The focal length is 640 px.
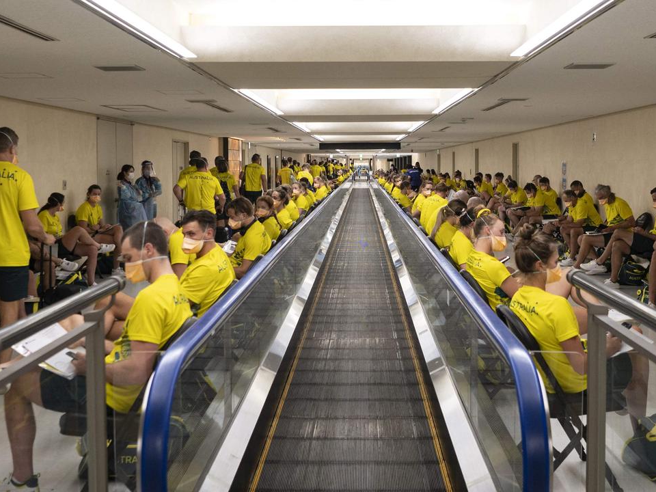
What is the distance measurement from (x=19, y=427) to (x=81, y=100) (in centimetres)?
1020

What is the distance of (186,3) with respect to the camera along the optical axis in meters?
7.27

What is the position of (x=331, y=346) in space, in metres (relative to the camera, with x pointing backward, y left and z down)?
(-6.64, -0.03, 1.05)

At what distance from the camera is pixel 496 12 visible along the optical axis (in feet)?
24.7

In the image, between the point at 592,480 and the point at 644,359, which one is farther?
the point at 592,480

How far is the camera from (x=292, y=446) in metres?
4.30

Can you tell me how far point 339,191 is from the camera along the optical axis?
26.1 m

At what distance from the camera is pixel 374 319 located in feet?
25.3

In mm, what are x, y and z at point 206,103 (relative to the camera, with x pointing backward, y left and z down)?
(-12098, 2293, -2684)

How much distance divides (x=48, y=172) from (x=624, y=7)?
10.3m

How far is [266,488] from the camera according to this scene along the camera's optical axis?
3.75 meters

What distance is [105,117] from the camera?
14581mm

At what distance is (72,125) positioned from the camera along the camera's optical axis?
42.7 feet

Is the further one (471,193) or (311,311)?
(471,193)

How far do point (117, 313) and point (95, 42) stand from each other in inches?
124

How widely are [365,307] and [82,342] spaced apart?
19.8 feet

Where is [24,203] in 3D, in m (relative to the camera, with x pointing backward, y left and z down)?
(-5.57, 2.61, -0.36)

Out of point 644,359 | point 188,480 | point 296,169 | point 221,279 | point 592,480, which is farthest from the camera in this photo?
point 296,169

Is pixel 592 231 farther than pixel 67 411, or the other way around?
pixel 592 231

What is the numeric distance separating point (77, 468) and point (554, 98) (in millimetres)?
10441

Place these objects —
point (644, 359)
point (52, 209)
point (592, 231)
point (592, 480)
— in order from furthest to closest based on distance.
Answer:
point (592, 231), point (52, 209), point (592, 480), point (644, 359)

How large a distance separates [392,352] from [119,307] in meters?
2.78

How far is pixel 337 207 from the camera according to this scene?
19.5 metres
